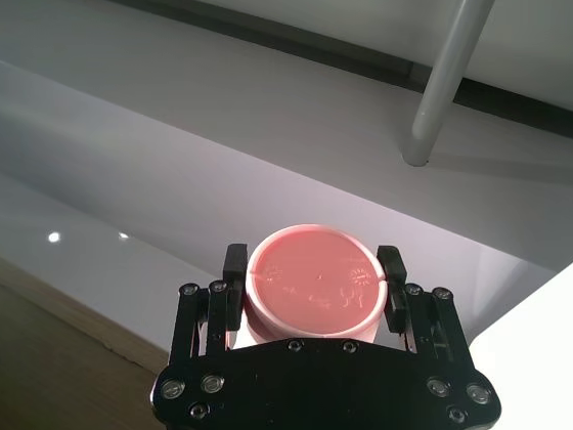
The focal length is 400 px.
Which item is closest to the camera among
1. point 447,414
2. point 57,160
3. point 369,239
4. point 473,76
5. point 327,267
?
point 447,414

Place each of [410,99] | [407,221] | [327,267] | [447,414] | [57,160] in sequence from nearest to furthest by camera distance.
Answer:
[447,414] < [327,267] < [407,221] < [410,99] < [57,160]

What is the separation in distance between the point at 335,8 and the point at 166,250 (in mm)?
800

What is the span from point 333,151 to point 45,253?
38.20 inches

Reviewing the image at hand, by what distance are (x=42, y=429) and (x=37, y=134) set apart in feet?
2.43

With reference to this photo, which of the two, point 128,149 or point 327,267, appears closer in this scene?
point 327,267

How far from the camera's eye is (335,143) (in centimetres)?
76.8

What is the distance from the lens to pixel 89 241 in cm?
124.9

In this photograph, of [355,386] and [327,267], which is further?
[327,267]

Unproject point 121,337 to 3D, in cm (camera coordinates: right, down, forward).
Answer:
(-44.4, 32.8, 108.0)

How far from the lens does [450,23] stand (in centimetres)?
57.5

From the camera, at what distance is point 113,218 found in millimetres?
1222

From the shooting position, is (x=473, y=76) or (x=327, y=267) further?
(x=473, y=76)

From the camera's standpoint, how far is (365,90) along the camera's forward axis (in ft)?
2.96

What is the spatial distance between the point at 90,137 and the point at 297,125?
51.1cm

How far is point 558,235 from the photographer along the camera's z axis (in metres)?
0.65

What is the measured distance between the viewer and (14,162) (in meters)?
1.27

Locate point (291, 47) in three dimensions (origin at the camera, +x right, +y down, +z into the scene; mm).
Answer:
(12, -425, 1016)

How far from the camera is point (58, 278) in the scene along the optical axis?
1.17 metres

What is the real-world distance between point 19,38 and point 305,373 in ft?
3.92

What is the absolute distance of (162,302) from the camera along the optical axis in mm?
1131

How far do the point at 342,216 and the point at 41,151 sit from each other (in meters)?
0.90

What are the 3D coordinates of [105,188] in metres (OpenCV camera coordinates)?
(-0.497, -0.072, 1.104)
